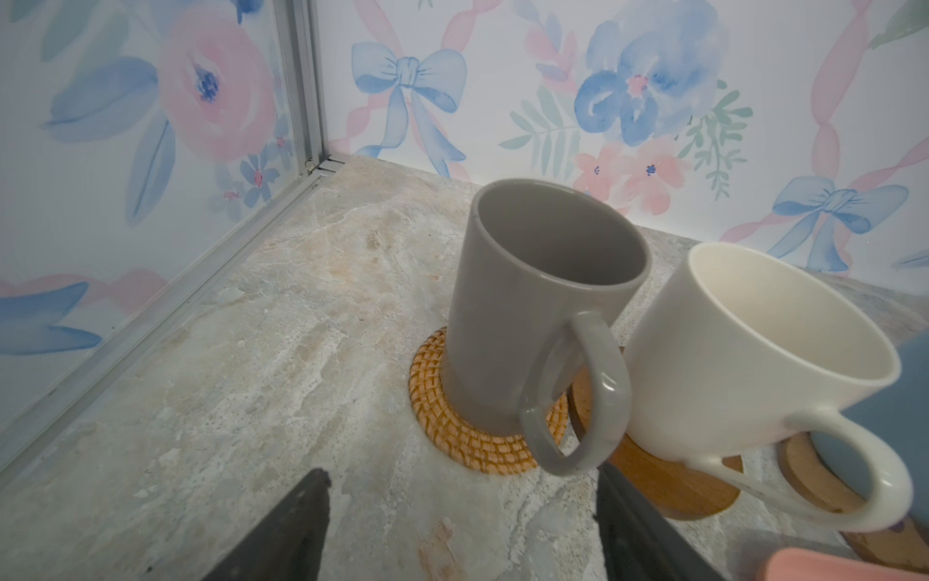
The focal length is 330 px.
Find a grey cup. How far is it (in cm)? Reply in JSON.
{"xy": [549, 309], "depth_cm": 11.5}
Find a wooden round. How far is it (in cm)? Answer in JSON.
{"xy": [685, 493], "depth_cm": 18.1}
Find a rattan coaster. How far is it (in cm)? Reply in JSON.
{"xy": [495, 454], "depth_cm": 18.2}
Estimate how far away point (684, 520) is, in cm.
18.0
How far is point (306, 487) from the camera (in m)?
0.084
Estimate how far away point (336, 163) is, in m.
0.425
